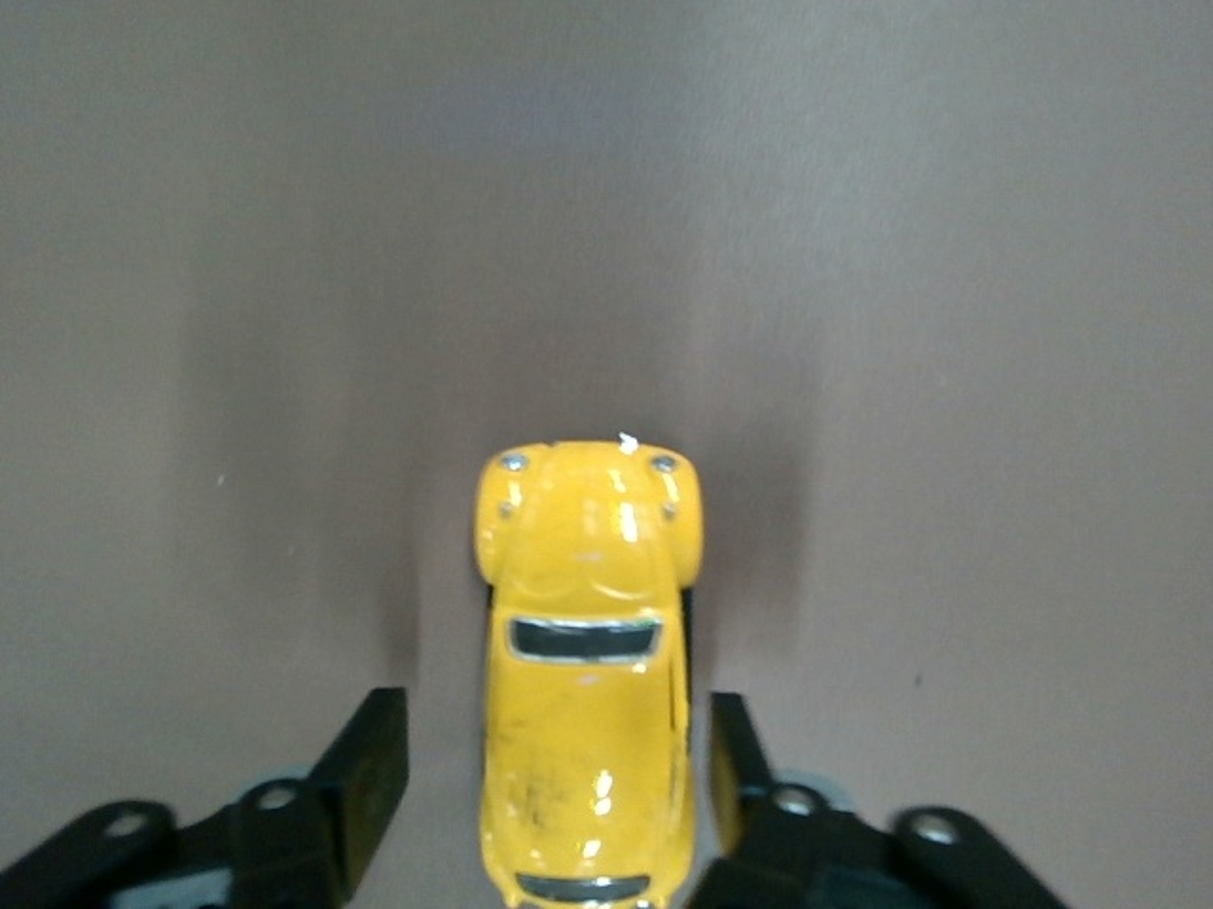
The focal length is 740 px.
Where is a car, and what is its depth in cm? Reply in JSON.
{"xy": [586, 663], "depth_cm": 13.6}
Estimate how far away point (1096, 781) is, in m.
0.17
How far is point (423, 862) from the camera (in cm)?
17.3
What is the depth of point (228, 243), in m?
0.17
